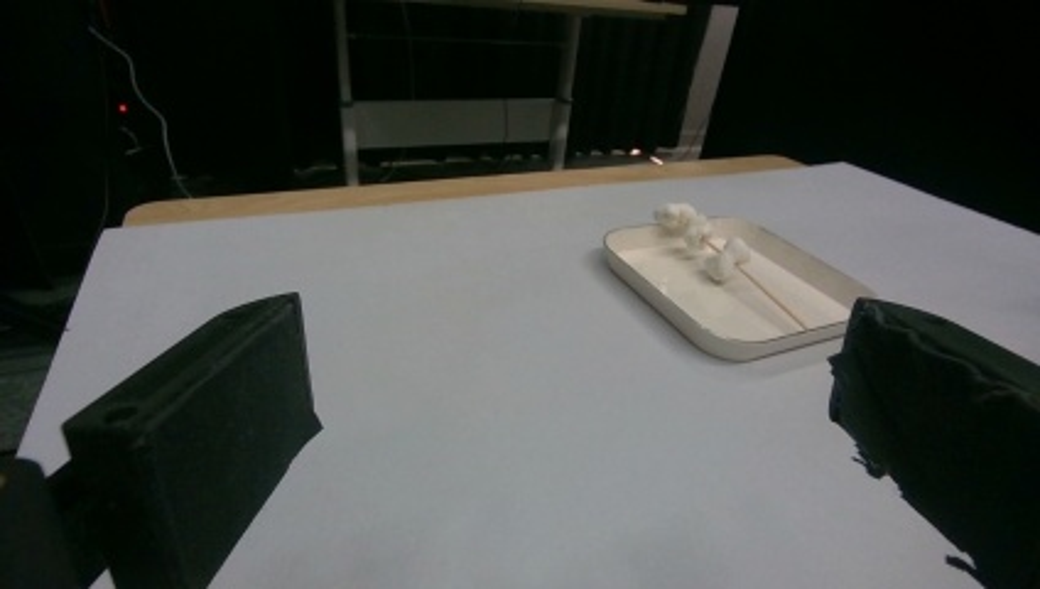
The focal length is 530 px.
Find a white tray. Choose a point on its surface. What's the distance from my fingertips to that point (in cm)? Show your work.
Where the fingertips would meet: at (565, 330), depth ≈ 11.4 cm
White tray: at (746, 325), depth ≈ 34.1 cm
Ahead = object depth - fingertip depth = 34.1 - 11.4 = 22.7 cm
Right of the fingertips ≈ 13.6 cm
Down from the fingertips ≈ 1.2 cm
Total distance = sqrt(ahead^2 + right^2 + down^2) = sqrt(22.7^2 + 13.6^2 + 1.2^2) = 26.5 cm
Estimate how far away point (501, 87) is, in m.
1.96
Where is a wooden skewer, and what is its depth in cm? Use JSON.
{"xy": [771, 293], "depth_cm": 38.0}
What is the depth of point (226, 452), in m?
0.07
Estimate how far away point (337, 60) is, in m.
1.56
